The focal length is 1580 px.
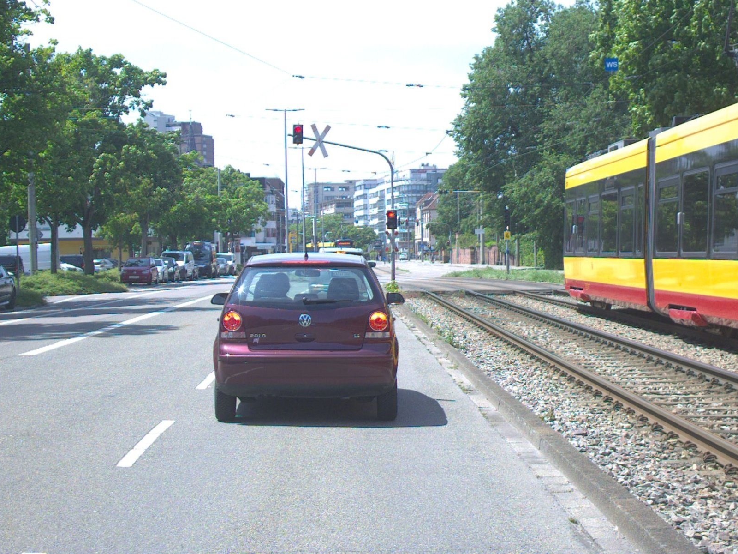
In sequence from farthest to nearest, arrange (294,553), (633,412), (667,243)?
(667,243) → (633,412) → (294,553)

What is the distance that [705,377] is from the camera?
1881cm

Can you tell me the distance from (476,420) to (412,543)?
5.90m

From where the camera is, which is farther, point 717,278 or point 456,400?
point 717,278

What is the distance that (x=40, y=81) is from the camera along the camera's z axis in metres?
50.9

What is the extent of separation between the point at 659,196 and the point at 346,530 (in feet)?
65.7

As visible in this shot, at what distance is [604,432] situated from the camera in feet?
42.4

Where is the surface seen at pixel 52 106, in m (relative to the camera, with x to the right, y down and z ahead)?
(-10.41, -5.56, 51.79)

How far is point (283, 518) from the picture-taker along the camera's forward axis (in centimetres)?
894

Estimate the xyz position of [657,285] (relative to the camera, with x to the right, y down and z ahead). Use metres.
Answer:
(5.06, 0.14, 27.78)

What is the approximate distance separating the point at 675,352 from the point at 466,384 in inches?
247

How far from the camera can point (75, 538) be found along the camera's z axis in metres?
8.38

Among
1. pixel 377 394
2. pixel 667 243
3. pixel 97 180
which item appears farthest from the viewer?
pixel 97 180

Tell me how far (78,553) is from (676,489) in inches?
152

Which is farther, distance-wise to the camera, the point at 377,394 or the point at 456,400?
the point at 456,400

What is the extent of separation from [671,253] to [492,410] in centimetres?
1262

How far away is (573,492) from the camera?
10.0 m

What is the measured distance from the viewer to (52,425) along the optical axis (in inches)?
533

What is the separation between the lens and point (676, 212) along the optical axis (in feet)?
87.4

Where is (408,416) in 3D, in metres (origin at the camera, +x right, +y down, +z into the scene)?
(0.34, 1.18, 13.49)

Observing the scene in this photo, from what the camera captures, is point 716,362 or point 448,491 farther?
point 716,362

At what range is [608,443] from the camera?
12.0 metres

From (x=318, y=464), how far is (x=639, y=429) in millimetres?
3425
